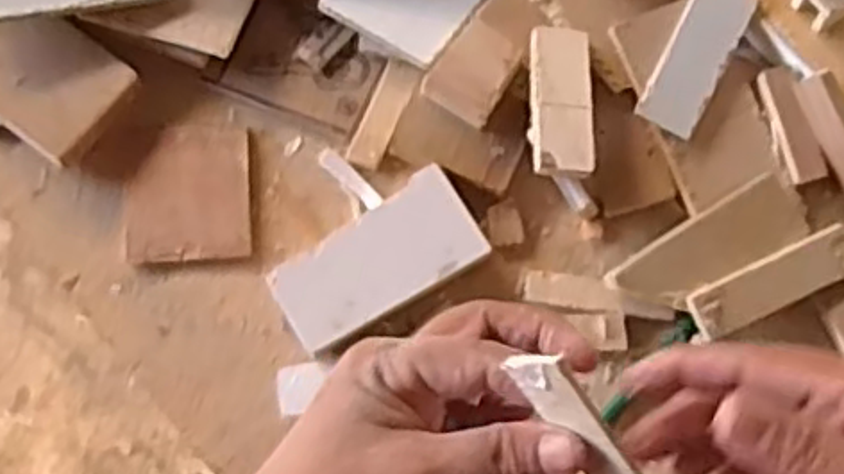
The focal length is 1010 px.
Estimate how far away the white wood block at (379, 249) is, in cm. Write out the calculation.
Endpoints: (284, 321), (465, 206)
Physical span: about 10.6 cm
Span in pixels = sqrt((465 - 284)^2 + (321 - 206)^2) = 214 px
Depth = focal length * physical span / span in pixels = 1010 * 10.6 / 214 = 50.0 cm
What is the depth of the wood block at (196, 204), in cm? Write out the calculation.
Endpoints: (188, 123), (188, 267)
Physical span: about 7.3 cm
Span in pixels = 267 - 123 = 144 px
Depth = focal length * physical span / span in pixels = 1010 * 7.3 / 144 = 51.2 cm
